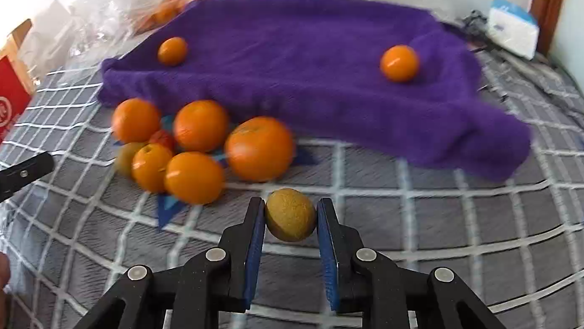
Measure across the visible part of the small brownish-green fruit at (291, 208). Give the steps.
True size ≈ 2.4 cm
Edge pixels: (291, 188), (291, 242)
Size in pixels = 242 − 188 = 54 px
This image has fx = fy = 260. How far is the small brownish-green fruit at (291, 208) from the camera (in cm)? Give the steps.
Distance from the camera = focal length × true size ÷ size in pixels = 260 × 2.4 ÷ 54 = 11.6 cm
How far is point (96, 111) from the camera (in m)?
0.22
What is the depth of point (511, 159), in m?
0.12
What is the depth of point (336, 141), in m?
0.18
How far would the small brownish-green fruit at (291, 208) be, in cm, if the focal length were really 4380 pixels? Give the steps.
Distance from the camera = focal length × true size ÷ size in pixels = 4380 × 2.4 ÷ 54 = 194.7 cm
